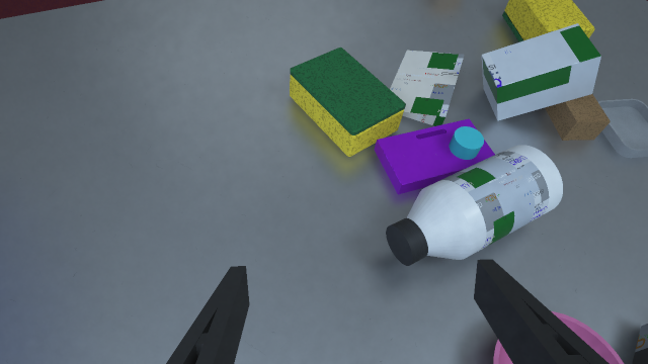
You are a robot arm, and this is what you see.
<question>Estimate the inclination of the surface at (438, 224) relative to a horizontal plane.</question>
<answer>35°</answer>
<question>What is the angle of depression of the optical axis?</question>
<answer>54°</answer>
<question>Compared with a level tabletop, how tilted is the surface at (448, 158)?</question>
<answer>1°</answer>
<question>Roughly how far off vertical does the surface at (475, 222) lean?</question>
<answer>53°</answer>
